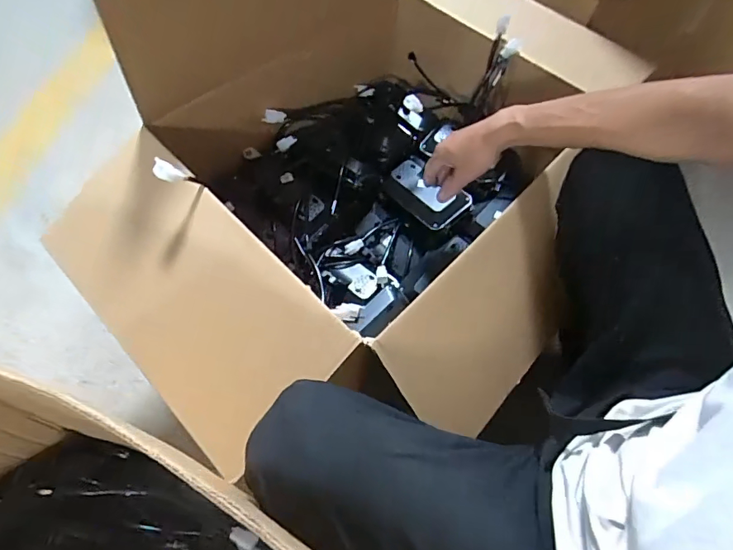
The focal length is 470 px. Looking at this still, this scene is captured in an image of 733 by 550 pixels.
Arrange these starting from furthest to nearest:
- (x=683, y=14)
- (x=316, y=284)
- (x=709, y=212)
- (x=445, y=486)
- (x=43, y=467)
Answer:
(x=683, y=14), (x=316, y=284), (x=43, y=467), (x=709, y=212), (x=445, y=486)

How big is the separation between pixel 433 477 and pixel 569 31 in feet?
2.65

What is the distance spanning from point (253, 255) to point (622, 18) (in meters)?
0.83

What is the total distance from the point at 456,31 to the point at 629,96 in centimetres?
43.2

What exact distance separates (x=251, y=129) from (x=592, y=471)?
674mm

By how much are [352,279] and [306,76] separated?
405mm

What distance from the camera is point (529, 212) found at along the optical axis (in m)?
0.59

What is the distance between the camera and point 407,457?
0.39m

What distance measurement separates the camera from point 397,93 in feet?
2.98

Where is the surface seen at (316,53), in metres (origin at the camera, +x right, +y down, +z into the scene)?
(-0.090, -0.401, 0.856)

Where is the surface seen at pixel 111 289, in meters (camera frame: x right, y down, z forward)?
(-0.297, 0.016, 0.552)

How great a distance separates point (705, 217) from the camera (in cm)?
51.5

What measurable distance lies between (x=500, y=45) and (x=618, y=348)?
0.50 meters

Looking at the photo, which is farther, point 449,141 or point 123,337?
point 449,141

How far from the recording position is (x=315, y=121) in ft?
2.68

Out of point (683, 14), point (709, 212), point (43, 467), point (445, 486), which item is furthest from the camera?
point (683, 14)

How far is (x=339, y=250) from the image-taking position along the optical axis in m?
0.82

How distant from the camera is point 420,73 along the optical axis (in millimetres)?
913

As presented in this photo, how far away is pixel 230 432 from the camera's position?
53.2 cm

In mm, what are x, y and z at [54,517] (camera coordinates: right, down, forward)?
(-374, 290, 564)

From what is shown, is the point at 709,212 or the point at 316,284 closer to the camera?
the point at 709,212

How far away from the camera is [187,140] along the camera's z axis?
2.374ft
